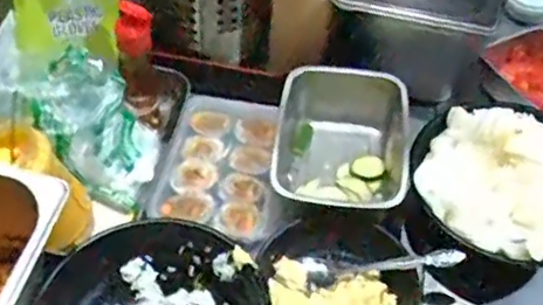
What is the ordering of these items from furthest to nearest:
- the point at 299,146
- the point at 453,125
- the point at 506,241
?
the point at 299,146 > the point at 453,125 > the point at 506,241

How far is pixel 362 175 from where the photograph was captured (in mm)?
733

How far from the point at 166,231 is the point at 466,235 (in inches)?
10.73

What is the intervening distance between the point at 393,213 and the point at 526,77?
0.283 metres

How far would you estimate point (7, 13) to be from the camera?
63.1 centimetres

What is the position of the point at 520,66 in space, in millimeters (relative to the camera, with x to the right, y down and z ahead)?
(291, -101, 783)

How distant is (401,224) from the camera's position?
62.8 centimetres

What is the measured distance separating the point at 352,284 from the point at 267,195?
130 millimetres

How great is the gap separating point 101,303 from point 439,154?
0.346 meters

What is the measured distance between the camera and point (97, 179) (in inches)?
27.41

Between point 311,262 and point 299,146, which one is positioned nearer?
point 311,262

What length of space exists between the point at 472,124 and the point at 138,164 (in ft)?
1.139

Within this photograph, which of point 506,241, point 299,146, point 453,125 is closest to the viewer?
point 506,241

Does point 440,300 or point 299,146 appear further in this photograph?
point 299,146

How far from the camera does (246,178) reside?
2.315 feet

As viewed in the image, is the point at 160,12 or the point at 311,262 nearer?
the point at 311,262

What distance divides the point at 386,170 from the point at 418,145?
80 mm

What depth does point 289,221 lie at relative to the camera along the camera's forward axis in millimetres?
675

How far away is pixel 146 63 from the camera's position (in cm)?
76.7

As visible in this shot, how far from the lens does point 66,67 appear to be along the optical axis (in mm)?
641

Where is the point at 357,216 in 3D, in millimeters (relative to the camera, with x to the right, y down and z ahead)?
(82, 61, 643)

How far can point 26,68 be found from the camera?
646 millimetres

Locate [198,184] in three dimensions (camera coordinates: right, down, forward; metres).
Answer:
(-0.075, 0.033, 0.701)
